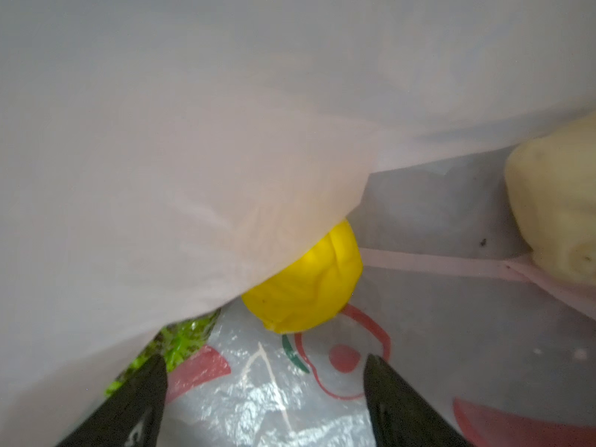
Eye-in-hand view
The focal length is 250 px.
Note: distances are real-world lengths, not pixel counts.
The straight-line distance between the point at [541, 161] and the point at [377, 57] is 109 mm.
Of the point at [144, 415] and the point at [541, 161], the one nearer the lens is the point at [144, 415].
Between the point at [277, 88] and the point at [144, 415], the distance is 186 mm.
